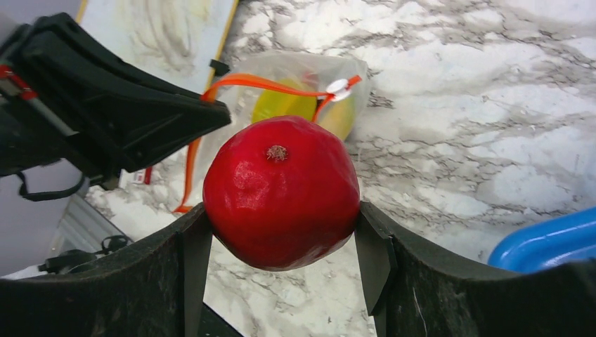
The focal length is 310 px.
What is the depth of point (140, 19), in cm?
48.0
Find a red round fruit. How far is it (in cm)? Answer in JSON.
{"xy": [281, 190], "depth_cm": 11.1}
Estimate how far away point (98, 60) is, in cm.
19.1
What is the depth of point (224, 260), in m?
0.47
